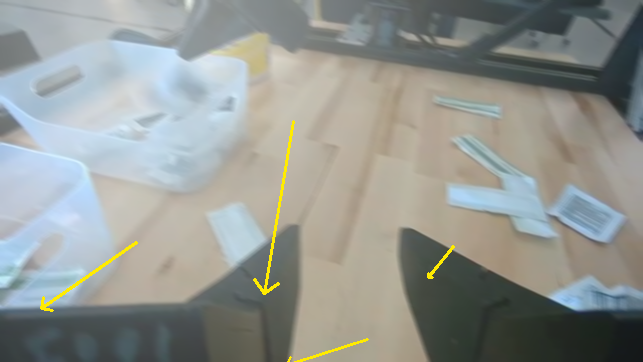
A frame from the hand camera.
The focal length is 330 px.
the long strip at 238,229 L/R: left
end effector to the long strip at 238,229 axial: 150 mm
